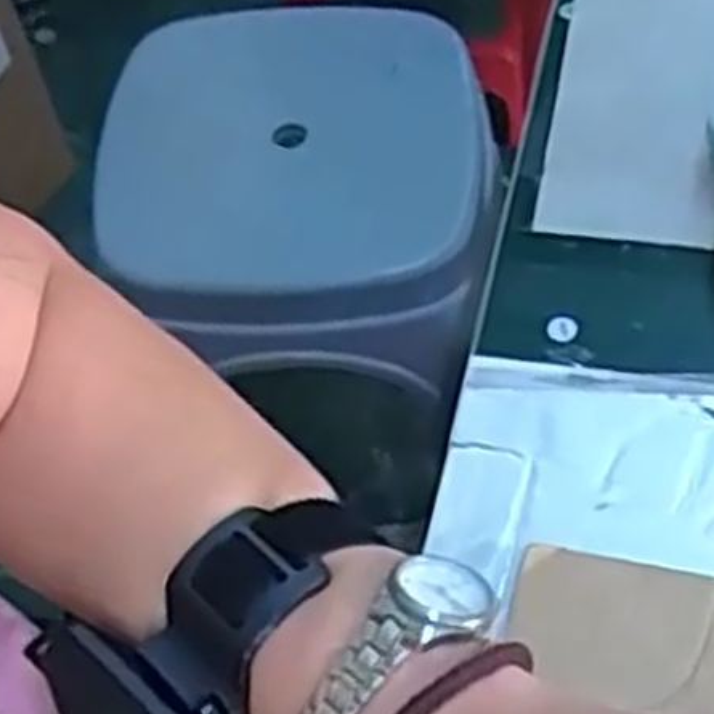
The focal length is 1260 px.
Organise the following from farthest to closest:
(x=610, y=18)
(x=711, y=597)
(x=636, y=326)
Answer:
(x=610, y=18)
(x=636, y=326)
(x=711, y=597)

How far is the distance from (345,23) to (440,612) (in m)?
0.733

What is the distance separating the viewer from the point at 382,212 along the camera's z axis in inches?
33.80

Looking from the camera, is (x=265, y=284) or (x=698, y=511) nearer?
(x=698, y=511)

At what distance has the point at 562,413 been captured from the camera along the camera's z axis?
1.428ft

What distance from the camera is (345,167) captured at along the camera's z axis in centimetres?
89.6

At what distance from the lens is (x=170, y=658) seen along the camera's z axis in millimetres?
339

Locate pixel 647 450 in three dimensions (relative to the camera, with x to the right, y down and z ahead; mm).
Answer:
(100, 32, 424)

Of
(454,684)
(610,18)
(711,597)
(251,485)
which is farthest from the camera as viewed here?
(610,18)

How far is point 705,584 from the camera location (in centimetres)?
39.2

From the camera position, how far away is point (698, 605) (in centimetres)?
38.8

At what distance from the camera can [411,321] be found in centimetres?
86.2

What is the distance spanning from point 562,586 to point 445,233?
46.7 centimetres

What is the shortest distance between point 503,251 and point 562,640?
0.163 m

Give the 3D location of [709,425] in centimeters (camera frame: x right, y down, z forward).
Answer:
(12.2, 2.4, 42.8)

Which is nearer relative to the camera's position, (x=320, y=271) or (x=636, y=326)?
(x=636, y=326)

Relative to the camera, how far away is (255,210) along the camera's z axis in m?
0.872

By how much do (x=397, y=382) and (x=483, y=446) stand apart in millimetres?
462

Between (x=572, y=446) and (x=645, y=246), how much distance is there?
0.096 m

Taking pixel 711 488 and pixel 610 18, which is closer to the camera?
pixel 711 488

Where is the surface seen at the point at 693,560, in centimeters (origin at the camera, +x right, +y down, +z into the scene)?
(10.8, 6.6, 39.8)

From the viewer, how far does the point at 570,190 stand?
1.639 feet
